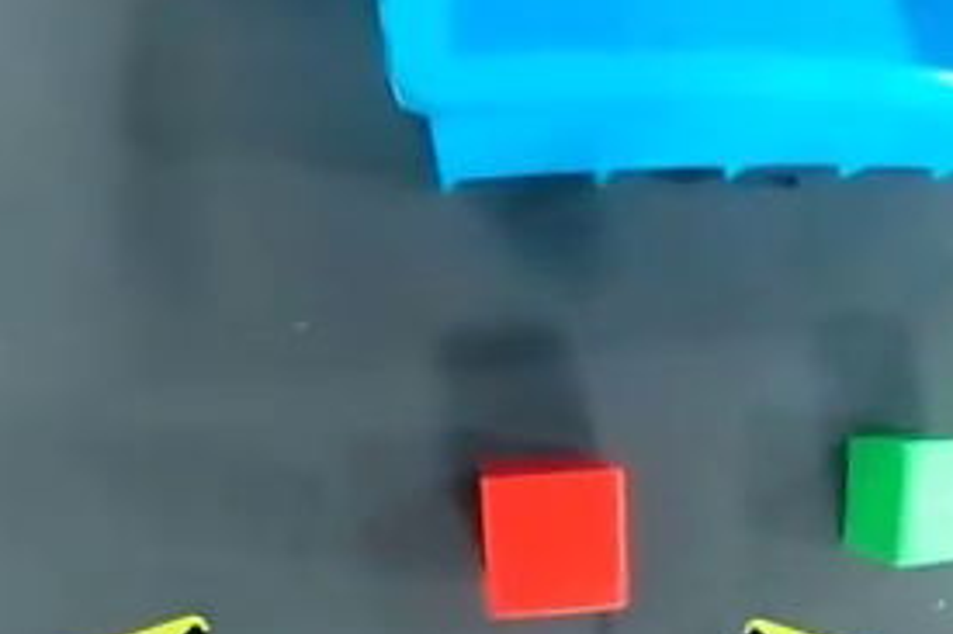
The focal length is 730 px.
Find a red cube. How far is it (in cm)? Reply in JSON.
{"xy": [552, 514], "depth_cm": 14.4}
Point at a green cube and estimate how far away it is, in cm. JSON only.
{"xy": [920, 490], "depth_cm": 14.3}
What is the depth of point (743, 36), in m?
0.172
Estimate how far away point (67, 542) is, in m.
0.169
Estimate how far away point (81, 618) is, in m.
0.168
